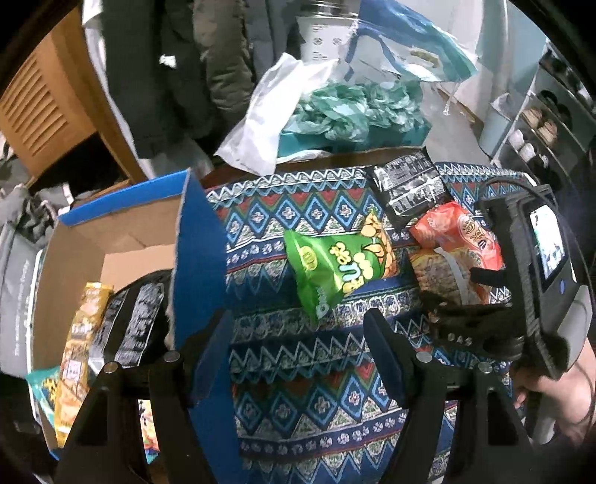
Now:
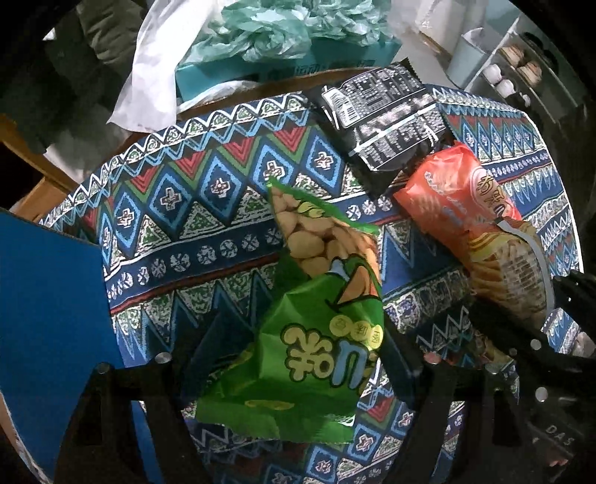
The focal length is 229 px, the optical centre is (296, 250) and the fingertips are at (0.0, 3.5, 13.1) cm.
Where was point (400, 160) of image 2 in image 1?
[414, 210]
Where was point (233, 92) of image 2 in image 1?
[315, 157]
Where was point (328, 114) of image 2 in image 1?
[376, 182]
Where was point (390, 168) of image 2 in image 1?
[408, 214]
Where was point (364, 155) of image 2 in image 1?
[394, 206]
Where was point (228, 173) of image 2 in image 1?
[321, 207]
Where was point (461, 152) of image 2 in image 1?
[452, 206]
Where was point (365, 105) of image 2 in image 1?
[396, 178]
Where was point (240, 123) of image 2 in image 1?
[329, 181]
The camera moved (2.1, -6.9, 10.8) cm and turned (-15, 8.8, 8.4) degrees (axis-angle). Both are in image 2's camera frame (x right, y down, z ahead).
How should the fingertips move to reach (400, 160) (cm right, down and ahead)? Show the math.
Match in image 1: (414, 210)
Lens distortion: too large to triangulate
Depth ≈ 13.4 cm
Right of the camera ≈ 7.0 cm
Down from the camera ≈ -6.1 cm
Offset = (right, down, depth) - fingertips = (7.0, -6.1, 13.4) - (0.0, 3.5, 13.1) = (7.0, -9.6, 0.3) cm
Is that point where the fingertips would close? no
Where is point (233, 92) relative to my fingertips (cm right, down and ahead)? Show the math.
Match in image 1: (315, 157)
Lens distortion: too large to triangulate
Depth ≈ 21.4 cm
Right of the camera ≈ -7.4 cm
Down from the camera ≈ -18.6 cm
Offset = (right, down, depth) - fingertips = (-7.4, -18.6, 21.4) - (0.0, 3.5, 13.1) = (-7.4, -22.1, 8.3) cm
Is that point where the fingertips would close? no
